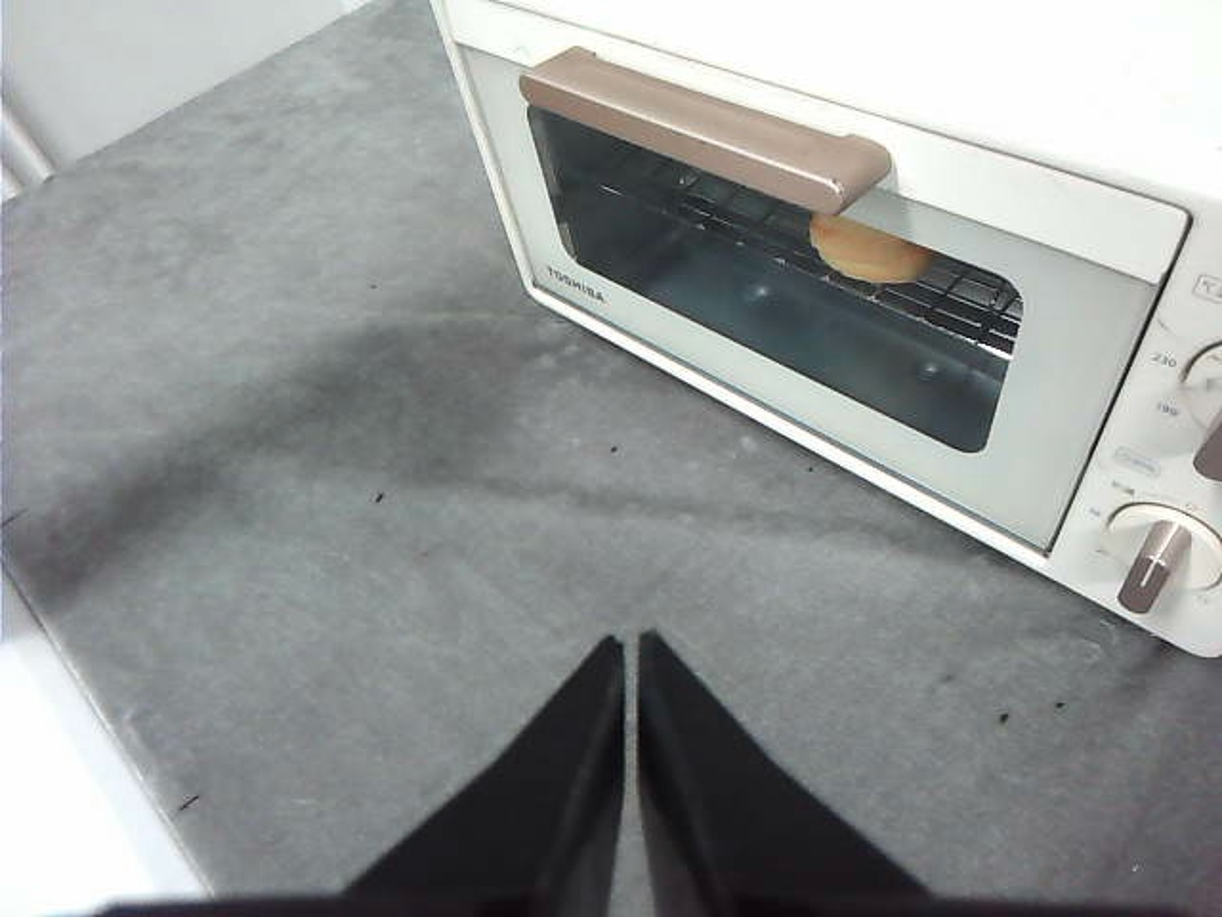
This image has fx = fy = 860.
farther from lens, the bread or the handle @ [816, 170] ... The bread
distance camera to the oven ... 49.3cm
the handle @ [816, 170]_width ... 2.3cm
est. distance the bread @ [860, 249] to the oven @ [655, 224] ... 18.3cm
